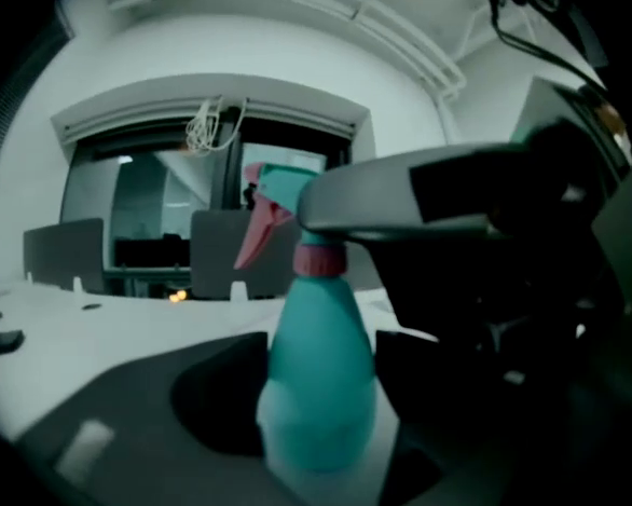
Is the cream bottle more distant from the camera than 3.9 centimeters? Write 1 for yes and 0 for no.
I'd need a view that shows the cream bottle, and this one doesn't.
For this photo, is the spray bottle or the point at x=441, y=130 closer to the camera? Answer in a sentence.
Of the spray bottle and the point at x=441, y=130, the shallower in depth is the spray bottle.
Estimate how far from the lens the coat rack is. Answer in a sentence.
I can't tell, because I don't see any coat rack.
